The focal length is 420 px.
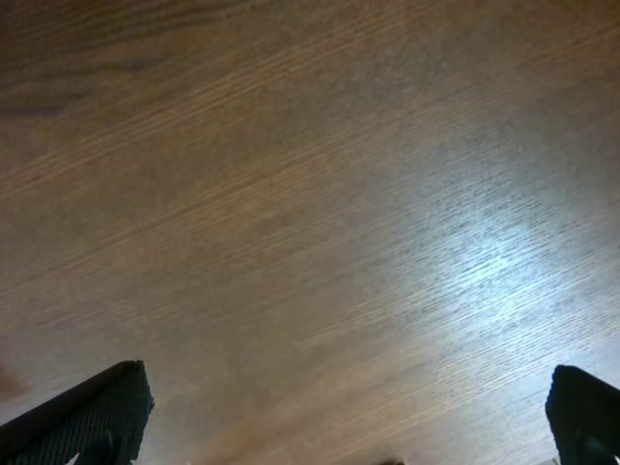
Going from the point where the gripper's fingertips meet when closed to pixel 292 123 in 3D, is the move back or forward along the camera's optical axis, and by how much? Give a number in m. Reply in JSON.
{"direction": "forward", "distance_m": 0.136}

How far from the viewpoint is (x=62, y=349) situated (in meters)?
0.273

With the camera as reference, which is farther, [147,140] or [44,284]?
[44,284]

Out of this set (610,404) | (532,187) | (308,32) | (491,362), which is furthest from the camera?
(491,362)

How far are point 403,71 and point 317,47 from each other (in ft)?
0.157

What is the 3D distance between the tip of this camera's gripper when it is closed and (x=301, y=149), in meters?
0.163

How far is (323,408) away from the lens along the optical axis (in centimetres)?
29.5

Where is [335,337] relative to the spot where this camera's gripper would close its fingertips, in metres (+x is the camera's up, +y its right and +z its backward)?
(-0.035, 0.009, -0.182)

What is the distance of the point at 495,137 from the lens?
23.4 cm

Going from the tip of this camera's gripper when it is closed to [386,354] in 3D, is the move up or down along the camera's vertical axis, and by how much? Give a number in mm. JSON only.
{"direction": "down", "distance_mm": 48}

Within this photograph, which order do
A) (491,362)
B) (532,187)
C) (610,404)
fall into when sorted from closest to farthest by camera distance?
(610,404)
(532,187)
(491,362)

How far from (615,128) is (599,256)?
0.274 feet

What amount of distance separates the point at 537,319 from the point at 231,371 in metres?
0.211

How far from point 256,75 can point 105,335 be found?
0.600 ft

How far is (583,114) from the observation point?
231mm

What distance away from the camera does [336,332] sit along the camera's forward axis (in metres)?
0.275

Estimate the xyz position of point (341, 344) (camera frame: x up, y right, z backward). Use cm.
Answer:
(-7.4, 2.2, -27.8)

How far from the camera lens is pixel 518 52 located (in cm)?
21.9

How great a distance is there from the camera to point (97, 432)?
81 mm

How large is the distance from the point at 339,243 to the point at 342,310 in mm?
46

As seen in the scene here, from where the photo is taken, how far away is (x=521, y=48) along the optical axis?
219 millimetres

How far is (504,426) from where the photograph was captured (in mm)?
307

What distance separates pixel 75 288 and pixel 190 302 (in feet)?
0.218

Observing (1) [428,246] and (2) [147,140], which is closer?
(2) [147,140]

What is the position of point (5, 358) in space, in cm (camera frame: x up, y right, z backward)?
(-7.8, -18.7, -27.4)

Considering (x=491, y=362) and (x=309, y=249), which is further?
(x=491, y=362)

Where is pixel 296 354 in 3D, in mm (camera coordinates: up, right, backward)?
(-81, -8, -279)
